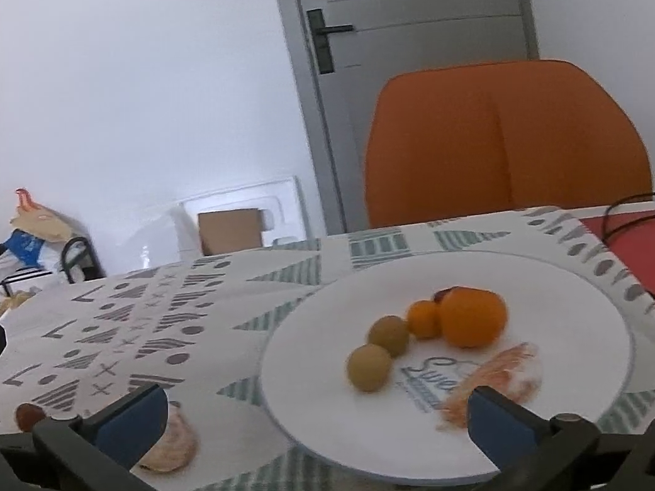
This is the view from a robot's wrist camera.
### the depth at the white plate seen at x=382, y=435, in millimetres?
232 mm

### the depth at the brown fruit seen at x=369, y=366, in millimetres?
263 mm

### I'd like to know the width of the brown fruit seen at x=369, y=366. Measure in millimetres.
25 mm

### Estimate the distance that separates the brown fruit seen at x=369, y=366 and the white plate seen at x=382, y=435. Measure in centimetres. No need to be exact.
4 cm

